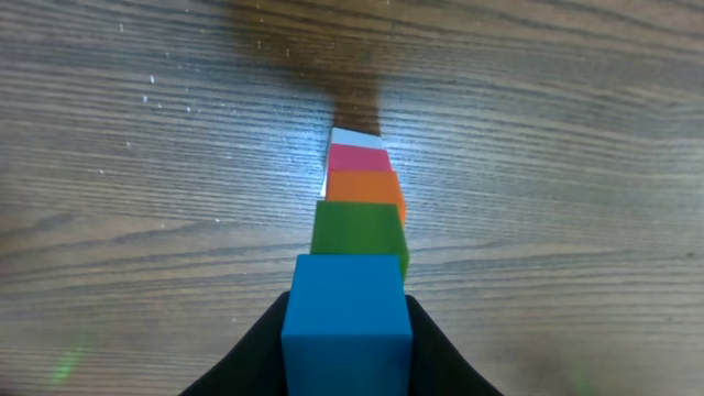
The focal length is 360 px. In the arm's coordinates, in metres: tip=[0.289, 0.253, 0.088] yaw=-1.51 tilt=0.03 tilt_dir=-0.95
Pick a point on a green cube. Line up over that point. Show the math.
Green cube: pixel (358, 230)
Going straight down, the gripper lands at: (351, 312)
Offset right in the image ≈ 0.002 m
Offset up in the image ≈ 0.019 m
Image right, in the arm's axes = (cos(yaw), sin(yaw)) = (cos(-1.51), sin(-1.51)) = (0.061, -0.998)
Image up, in the arm's axes = (-sin(yaw), cos(yaw)) = (0.998, 0.061)
Move = offset right · image right + offset up · image up = 0.002 · (0.061, -0.998) + 0.019 · (0.998, 0.061) = (0.019, -0.001) m
Target = tip + move = (0.289, 0.253) + (0.019, -0.001) = (0.308, 0.252) m
Length of the move = √(0.019² + (-0.001)²) = 0.019 m
Already lined up (within 0.02 m)? 0.019 < 0.02, so yes
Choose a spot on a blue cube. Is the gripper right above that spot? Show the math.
Blue cube: pixel (345, 303)
Going straight down, the gripper lands at: (351, 312)
Offset right in the image ≈ -0.002 m
Offset up in the image ≈ 0.017 m
Image right, in the arm's axes = (cos(yaw), sin(yaw)) = (cos(-1.51), sin(-1.51)) = (0.061, -0.998)
Image up, in the arm's axes = (-sin(yaw), cos(yaw)) = (0.998, 0.061)
Move = offset right · image right + offset up · image up = -0.002 · (0.061, -0.998) + 0.017 · (0.998, 0.061) = (0.017, 0.003) m
Target = tip + move = (0.289, 0.253) + (0.017, 0.003) = (0.306, 0.256) m
Length of the move = √(0.017² + 0.003²) = 0.017 m
Lined up (within 0.02 m)? 0.017 < 0.02, so yes
